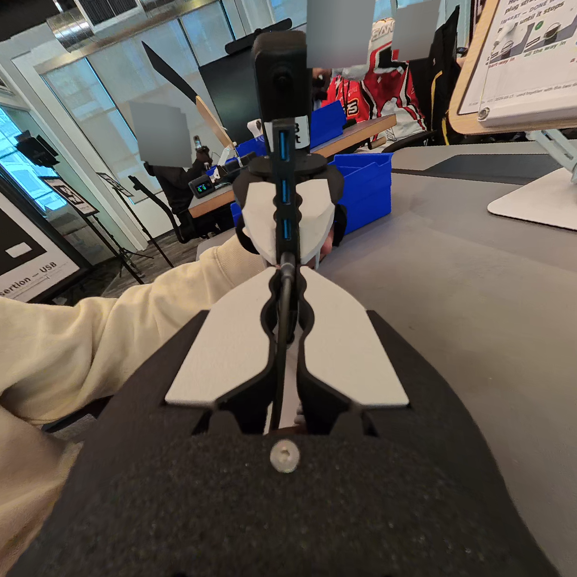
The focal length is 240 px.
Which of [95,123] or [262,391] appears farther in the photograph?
[95,123]

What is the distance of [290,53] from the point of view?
0.170m

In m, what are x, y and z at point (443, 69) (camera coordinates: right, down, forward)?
(0.699, -0.986, 1.092)

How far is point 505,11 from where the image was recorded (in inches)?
10.52

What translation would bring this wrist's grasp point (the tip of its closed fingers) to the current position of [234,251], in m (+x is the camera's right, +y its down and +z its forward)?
(-0.071, -0.040, 0.177)

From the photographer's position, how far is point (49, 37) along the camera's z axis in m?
3.158

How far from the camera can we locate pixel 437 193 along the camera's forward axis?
18.18 inches

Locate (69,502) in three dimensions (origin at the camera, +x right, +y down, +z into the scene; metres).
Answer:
(-0.042, 0.041, 0.046)

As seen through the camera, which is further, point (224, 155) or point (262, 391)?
point (224, 155)

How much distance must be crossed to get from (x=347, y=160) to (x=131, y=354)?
1.817 ft

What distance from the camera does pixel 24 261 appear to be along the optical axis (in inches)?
21.40

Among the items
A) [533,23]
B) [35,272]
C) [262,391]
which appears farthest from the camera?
[35,272]

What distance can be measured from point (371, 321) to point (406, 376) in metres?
0.024

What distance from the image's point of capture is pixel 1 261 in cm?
51.5

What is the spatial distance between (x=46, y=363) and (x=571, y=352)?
0.517 m

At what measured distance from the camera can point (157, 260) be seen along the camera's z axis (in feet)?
12.187

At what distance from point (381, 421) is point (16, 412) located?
1.516ft

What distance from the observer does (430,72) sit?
1.135m

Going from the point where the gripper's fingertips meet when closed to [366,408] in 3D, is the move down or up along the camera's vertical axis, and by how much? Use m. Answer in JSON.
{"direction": "down", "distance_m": 0.040}

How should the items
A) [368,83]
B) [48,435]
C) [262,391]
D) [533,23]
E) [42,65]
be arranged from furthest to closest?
[42,65], [368,83], [48,435], [533,23], [262,391]

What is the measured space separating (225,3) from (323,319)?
220.41 inches

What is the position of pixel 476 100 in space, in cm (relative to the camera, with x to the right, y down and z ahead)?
(23.1, -23.1, 29.7)

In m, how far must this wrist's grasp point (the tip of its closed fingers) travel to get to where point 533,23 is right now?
0.373

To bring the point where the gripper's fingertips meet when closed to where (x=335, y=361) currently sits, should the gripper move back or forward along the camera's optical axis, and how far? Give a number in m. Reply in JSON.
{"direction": "back", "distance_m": 0.069}

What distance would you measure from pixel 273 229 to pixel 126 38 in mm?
5411

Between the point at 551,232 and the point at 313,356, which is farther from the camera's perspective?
the point at 551,232

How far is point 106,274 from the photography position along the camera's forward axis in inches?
152.50
